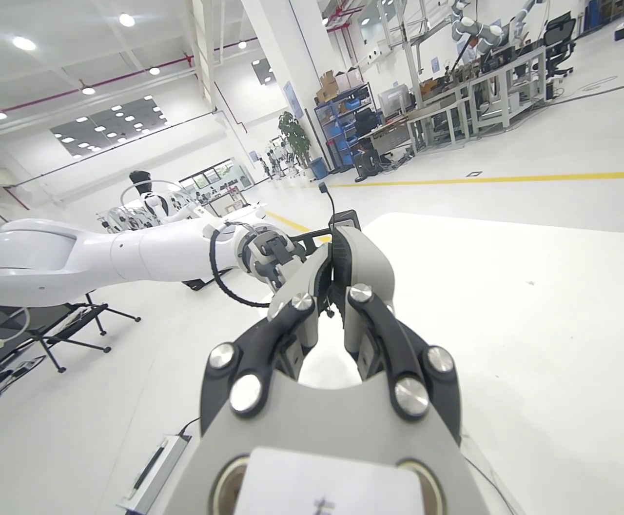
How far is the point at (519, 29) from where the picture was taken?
approximately 291 centimeters
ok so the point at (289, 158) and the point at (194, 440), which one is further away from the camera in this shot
the point at (289, 158)
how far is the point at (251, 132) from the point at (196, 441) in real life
approximately 687 centimeters
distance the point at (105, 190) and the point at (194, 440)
approximately 701 centimeters
